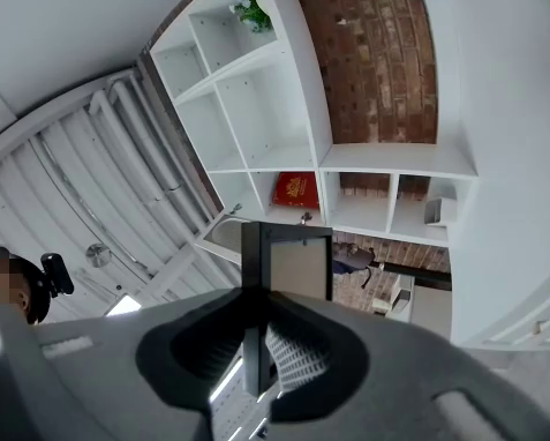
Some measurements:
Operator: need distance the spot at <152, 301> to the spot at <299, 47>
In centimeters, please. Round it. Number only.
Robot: 232
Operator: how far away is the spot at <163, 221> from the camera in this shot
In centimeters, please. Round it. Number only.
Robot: 173
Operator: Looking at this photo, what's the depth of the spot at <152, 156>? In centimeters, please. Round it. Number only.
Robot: 117
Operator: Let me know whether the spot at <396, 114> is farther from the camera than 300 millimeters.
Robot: Yep.
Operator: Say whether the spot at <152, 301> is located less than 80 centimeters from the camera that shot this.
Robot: Nope.
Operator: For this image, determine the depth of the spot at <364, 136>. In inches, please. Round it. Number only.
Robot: 28
